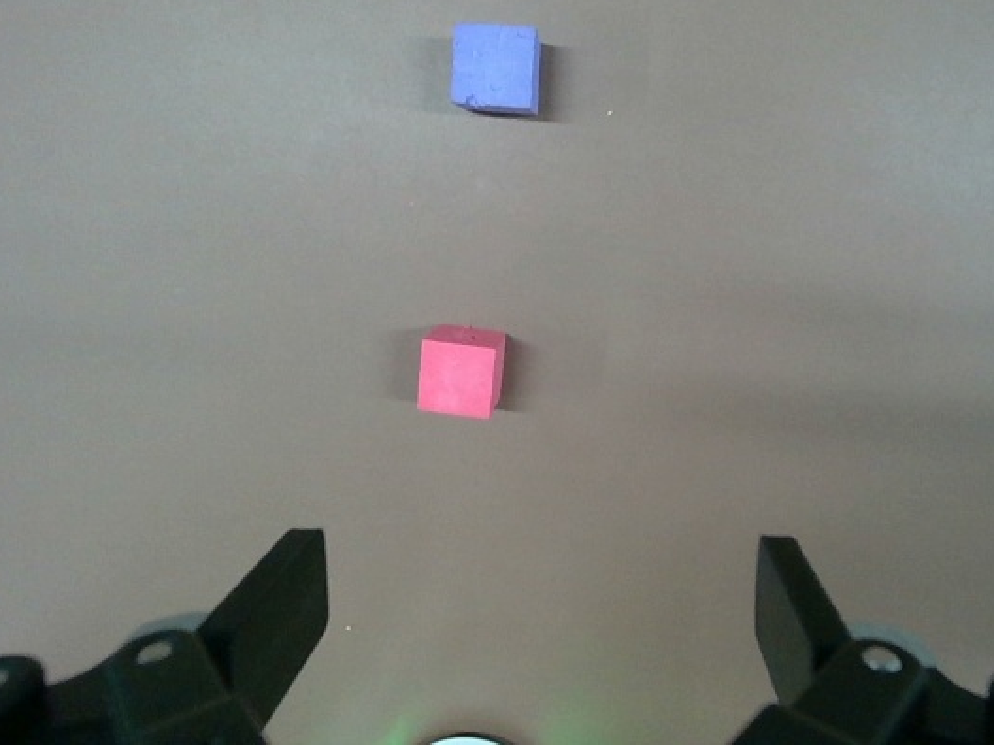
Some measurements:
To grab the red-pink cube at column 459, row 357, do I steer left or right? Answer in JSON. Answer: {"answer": "left"}
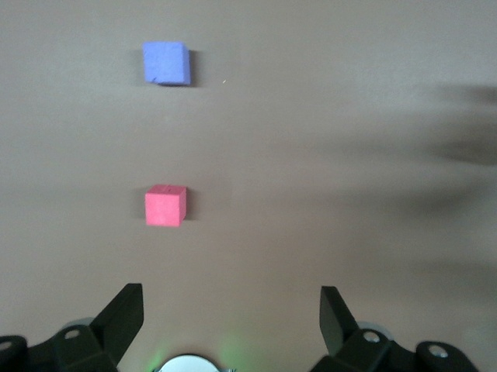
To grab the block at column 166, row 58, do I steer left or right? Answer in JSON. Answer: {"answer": "left"}
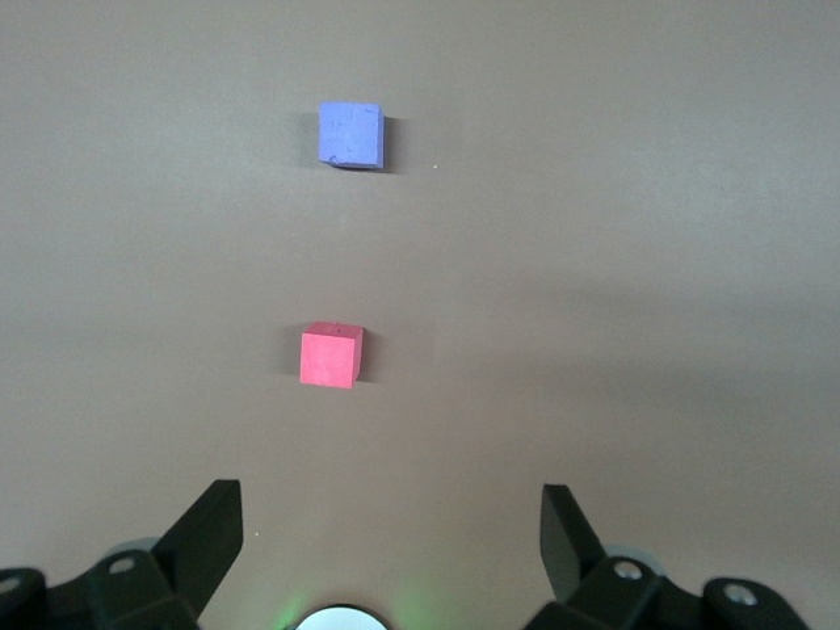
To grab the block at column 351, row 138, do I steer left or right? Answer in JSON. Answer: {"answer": "left"}
